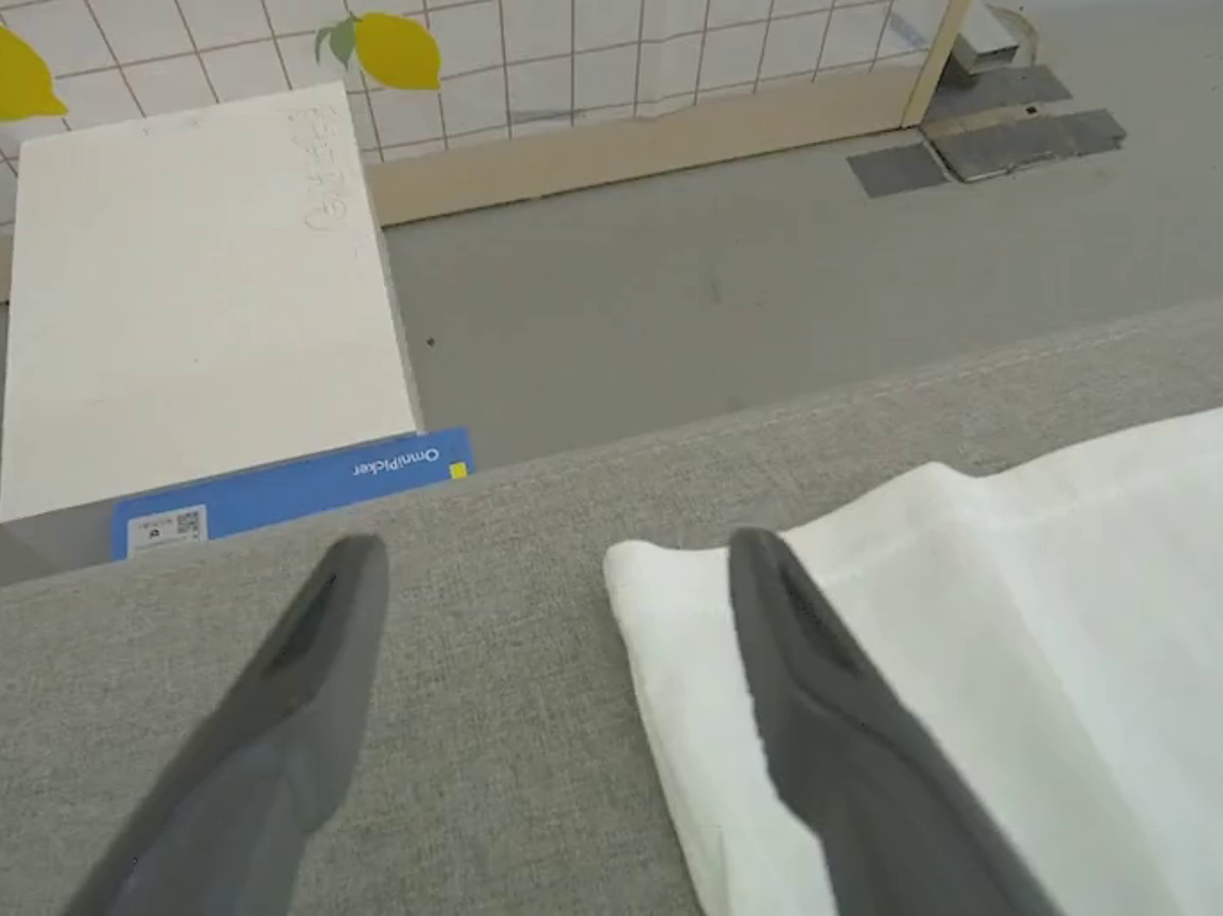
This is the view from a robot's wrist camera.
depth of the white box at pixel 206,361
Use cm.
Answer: ~50.4 cm
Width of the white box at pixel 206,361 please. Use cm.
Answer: ~22.7 cm
